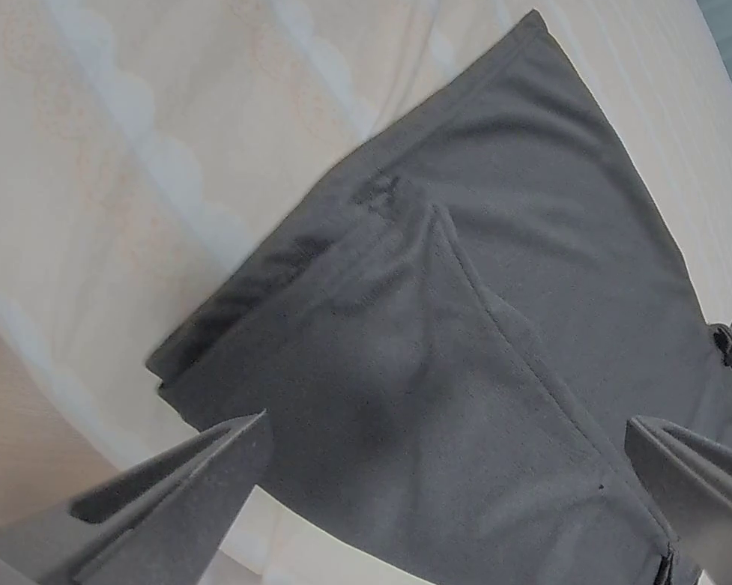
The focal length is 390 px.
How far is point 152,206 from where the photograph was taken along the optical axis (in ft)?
0.390

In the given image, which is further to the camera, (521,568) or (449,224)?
(521,568)

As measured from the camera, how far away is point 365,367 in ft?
0.477

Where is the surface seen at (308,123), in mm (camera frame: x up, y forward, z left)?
(64, 144, 24)

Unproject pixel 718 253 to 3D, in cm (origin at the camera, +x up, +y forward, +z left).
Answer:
(4.0, 40.0, -48.2)

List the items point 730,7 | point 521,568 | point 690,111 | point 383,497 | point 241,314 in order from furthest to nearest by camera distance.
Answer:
point 730,7
point 690,111
point 521,568
point 383,497
point 241,314

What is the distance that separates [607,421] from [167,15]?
0.317 metres

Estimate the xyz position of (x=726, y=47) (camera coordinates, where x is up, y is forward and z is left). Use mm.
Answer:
(862, 836, -1263)

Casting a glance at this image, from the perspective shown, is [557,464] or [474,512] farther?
[557,464]

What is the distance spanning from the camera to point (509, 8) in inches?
8.20

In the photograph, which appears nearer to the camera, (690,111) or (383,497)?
(383,497)

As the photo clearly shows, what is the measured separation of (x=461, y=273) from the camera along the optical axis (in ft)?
0.542

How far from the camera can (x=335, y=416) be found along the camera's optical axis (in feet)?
0.463

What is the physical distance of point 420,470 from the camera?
15.7 cm

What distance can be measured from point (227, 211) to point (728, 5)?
5.532 feet

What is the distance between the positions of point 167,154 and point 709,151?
697mm

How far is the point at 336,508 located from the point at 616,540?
22.8 cm

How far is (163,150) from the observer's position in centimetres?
12.0

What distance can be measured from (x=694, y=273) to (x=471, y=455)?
373mm

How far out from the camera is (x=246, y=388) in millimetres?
128

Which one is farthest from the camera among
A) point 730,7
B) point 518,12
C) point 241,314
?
point 730,7

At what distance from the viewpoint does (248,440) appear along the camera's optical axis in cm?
9.4

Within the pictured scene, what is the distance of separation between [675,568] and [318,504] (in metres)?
0.386
